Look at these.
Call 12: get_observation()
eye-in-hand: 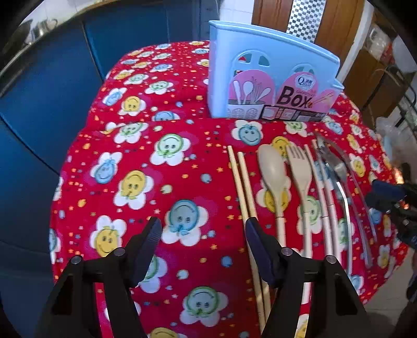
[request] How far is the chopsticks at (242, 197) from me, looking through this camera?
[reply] From the viewpoint of this photo, the chopsticks at (242, 197) is 5.3 inches away.
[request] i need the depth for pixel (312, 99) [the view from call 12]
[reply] Pixel (312, 99) sits 6.0 inches from the camera.
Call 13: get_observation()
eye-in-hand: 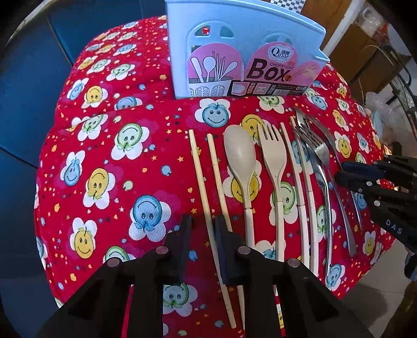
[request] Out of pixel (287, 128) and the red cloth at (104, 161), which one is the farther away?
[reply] Comparing how far pixel (287, 128) and the red cloth at (104, 161) are from the camera, the farther is pixel (287, 128).
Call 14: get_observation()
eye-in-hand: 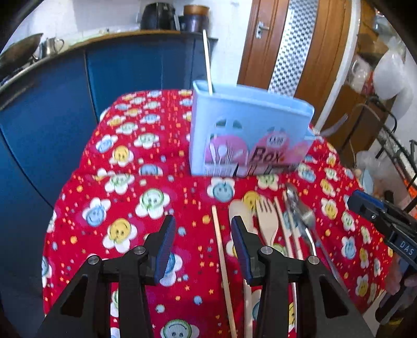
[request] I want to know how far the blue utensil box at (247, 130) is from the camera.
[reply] The blue utensil box at (247, 130) lies at roughly 6.7 inches from the camera.
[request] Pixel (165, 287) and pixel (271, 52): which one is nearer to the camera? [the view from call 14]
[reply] When pixel (165, 287) and pixel (271, 52) are compared by distance to the camera, the closer is pixel (165, 287).
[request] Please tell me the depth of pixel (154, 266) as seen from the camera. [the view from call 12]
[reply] Pixel (154, 266) appears at a camera distance of 4.4 inches.
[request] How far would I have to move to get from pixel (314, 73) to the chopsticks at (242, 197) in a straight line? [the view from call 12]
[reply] The segment joining pixel (314, 73) and the chopsticks at (242, 197) has a length of 6.3 inches.
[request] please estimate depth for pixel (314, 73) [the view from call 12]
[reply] Pixel (314, 73) appears at a camera distance of 4.7 inches.
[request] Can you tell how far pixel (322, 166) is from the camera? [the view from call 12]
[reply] The z-distance from the camera to pixel (322, 166) is 6.0 inches.
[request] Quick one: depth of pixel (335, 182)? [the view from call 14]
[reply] Measured from the camera, pixel (335, 182) is 9.4 inches away.
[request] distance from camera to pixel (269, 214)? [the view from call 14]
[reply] Pixel (269, 214) lies at roughly 7.0 inches from the camera.
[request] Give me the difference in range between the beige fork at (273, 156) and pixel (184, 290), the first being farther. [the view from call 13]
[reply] With pixel (184, 290) set to zero depth, the beige fork at (273, 156) sits at 1.0 inches.
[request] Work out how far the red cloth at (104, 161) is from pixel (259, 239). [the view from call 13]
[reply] The actual distance between the red cloth at (104, 161) and pixel (259, 239) is close to 6.2 inches.
